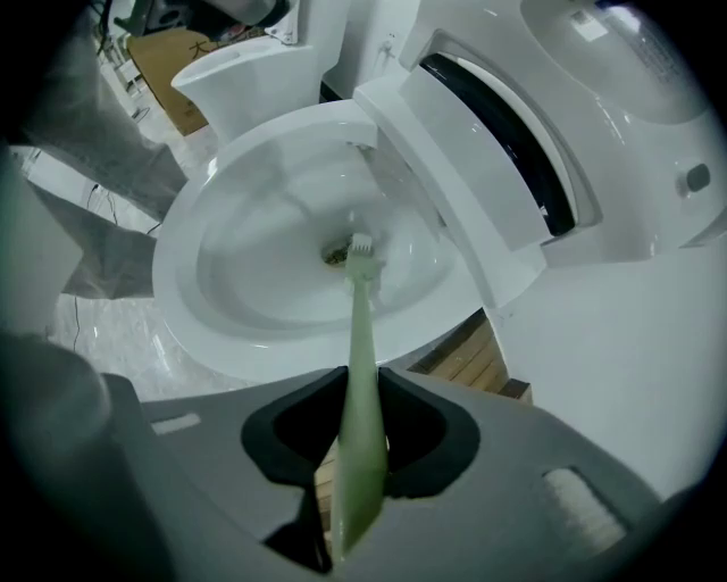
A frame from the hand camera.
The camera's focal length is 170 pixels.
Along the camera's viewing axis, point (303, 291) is 32 centimetres out.
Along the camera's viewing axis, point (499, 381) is 54 centimetres out.
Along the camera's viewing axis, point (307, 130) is 19 centimetres out.
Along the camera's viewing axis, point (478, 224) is 18 centimetres out.
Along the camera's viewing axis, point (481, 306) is 21 centimetres out.
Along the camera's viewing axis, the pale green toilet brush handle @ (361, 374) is 10 centimetres out.
